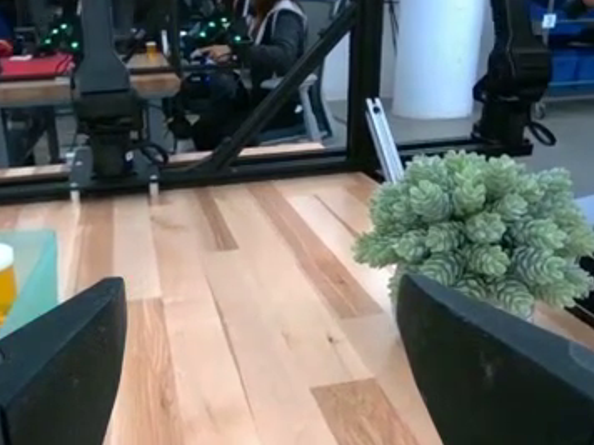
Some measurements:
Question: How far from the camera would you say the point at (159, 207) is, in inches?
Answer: 27.0 in.

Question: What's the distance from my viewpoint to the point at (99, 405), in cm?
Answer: 8.6 cm.

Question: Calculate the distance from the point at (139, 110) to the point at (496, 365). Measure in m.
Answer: 0.664 m.

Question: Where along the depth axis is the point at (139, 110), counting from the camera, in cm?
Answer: 67.9 cm.

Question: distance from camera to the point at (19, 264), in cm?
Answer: 42.8 cm.

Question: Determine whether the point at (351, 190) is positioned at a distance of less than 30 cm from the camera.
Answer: No.

